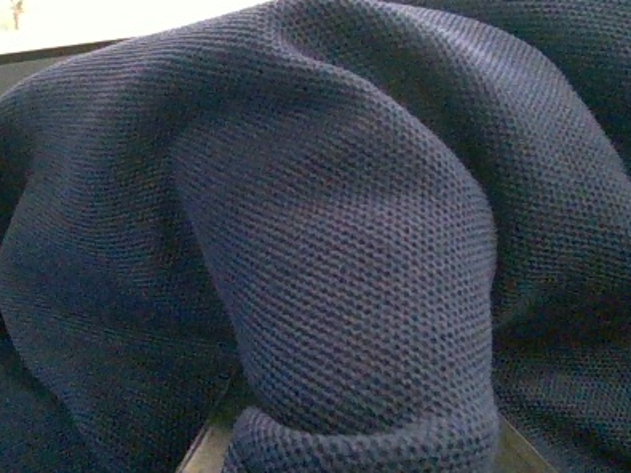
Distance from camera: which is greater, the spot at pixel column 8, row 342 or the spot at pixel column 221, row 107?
spot at pixel column 8, row 342
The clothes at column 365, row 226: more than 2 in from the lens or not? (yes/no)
yes
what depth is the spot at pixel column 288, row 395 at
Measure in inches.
2.5
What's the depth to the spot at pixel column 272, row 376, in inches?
2.5
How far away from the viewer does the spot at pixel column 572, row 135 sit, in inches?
3.0
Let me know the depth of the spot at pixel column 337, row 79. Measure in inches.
2.7
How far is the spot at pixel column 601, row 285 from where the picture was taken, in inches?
3.2
